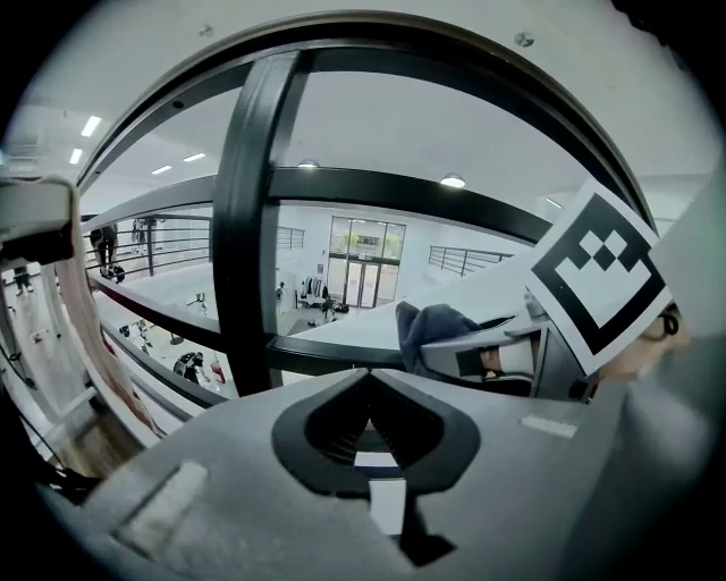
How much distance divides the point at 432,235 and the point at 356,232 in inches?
138.14

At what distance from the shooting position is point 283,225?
5.788 m

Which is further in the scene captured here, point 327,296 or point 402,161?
point 327,296

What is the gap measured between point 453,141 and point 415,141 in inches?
33.33

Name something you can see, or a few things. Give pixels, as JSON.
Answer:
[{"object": "dark baluster", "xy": [243, 227]}]

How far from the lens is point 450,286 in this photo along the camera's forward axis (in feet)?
5.548

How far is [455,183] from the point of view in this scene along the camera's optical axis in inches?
115.05

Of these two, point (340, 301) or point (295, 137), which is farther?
point (340, 301)

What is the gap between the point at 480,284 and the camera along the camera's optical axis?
1.672 meters

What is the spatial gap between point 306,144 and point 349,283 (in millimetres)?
5964

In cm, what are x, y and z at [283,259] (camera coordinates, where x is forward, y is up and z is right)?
(548.9, 99.0, -284.6)

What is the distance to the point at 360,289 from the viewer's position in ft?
27.511

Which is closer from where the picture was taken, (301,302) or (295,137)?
(295,137)

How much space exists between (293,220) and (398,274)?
525.1cm

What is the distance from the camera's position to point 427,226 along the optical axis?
7.362 metres

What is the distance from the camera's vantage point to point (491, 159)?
2.714 m

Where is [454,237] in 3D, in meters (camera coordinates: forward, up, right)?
(5.696, 1.828, 3.168)

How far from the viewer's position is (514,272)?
163.0cm
